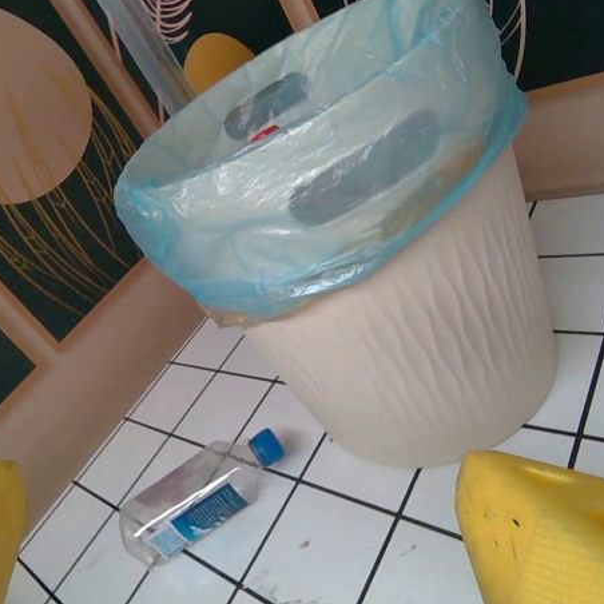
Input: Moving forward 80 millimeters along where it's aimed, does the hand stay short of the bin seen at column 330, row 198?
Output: yes
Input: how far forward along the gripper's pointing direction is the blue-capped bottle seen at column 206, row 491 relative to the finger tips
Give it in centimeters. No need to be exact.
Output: 27 centimeters
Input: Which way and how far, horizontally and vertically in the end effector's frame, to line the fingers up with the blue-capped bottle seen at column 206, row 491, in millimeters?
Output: left 20 millimeters, down 292 millimeters
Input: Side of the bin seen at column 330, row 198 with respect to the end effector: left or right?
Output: right
